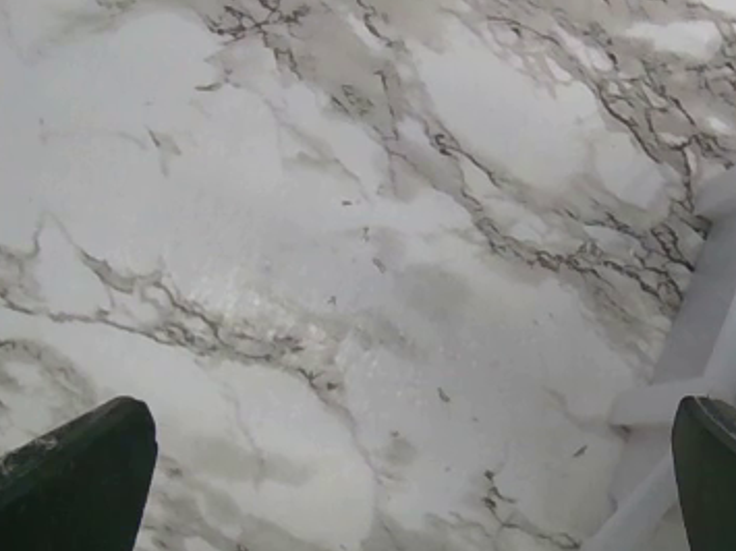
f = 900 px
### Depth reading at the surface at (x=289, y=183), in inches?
13.3 inches

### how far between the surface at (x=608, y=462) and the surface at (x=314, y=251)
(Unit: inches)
5.3 inches

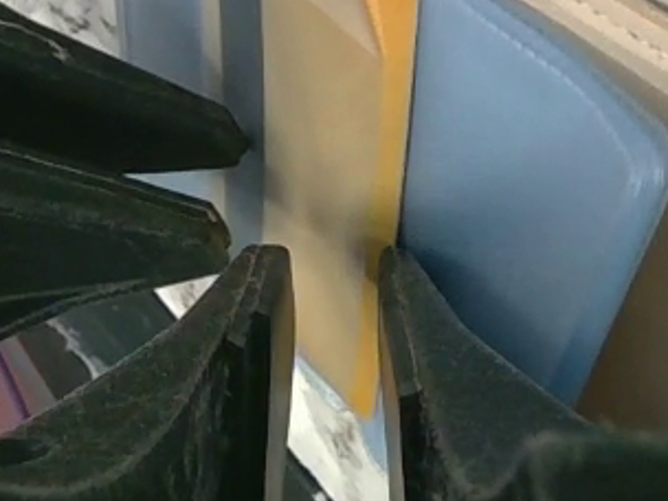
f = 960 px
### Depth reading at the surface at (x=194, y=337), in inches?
4.1 inches

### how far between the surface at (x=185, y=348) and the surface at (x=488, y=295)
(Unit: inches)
1.9 inches

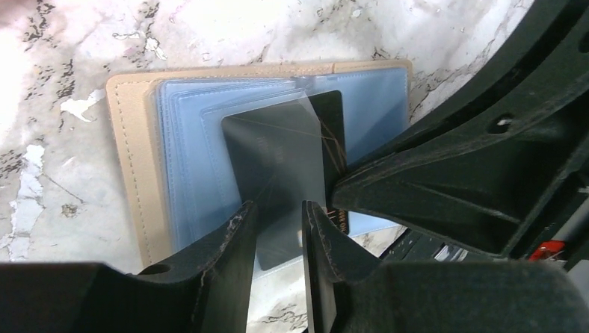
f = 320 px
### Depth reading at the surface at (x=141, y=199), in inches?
5.2 inches

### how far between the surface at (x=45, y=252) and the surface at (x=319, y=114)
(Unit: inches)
4.9 inches

